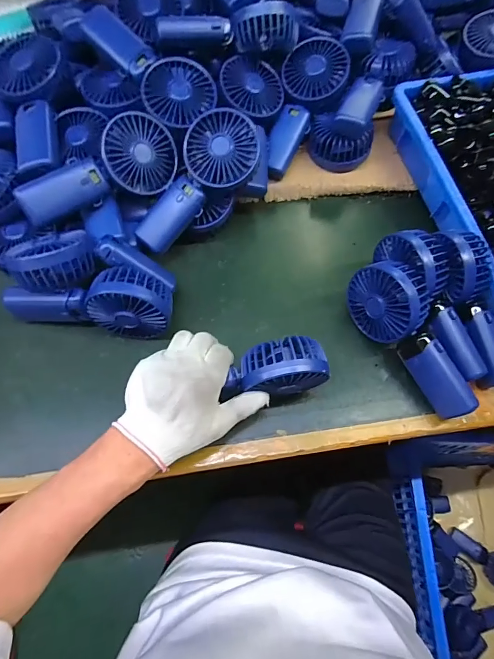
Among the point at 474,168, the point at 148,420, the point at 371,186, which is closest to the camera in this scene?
the point at 148,420

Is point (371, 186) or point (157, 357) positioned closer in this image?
point (157, 357)

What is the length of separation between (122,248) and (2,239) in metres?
0.15

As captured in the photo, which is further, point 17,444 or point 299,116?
point 299,116

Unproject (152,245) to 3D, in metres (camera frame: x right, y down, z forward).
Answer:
(-0.112, -0.099, 0.455)

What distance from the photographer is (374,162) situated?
56.6cm

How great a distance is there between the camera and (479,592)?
924 millimetres

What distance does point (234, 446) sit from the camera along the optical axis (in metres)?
0.40

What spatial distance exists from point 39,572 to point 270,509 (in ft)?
1.36

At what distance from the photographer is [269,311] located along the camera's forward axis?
1.549 feet

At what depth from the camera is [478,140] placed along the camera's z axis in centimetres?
49.6

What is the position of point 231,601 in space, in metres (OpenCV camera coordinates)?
(-0.017, 0.291, 0.399)

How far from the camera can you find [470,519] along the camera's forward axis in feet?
3.32

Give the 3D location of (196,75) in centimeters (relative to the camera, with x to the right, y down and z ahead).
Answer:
(-6.1, -30.6, 46.8)

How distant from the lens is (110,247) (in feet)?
1.33

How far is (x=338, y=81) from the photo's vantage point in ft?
1.67

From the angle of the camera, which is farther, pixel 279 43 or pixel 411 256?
pixel 279 43

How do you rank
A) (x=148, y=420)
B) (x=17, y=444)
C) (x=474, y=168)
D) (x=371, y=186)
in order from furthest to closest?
(x=371, y=186)
(x=474, y=168)
(x=17, y=444)
(x=148, y=420)

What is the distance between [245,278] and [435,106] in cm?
33.7

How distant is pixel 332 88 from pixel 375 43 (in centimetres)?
8.6

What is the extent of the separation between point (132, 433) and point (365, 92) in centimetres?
51.3

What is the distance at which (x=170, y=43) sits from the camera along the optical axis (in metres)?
0.53

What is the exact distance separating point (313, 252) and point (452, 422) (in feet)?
0.87
